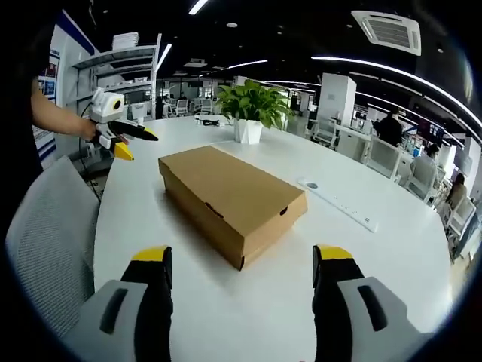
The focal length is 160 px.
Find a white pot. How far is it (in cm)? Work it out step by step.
Pixel: (246, 130)
Opposite edges: (234, 131), (260, 131)
Size in pixels = 260 - 234 = 26 px
Real size ≈ 13.5 cm
Distance from the camera = focal length × real size / size in pixels = 160 × 13.5 / 26 = 83.1 cm
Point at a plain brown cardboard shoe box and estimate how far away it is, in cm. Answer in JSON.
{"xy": [243, 207], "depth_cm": 21.7}
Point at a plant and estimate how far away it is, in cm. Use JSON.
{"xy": [251, 102], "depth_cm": 68.4}
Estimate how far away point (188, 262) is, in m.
0.222
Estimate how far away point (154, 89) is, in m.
1.706
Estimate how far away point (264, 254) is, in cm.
25.0
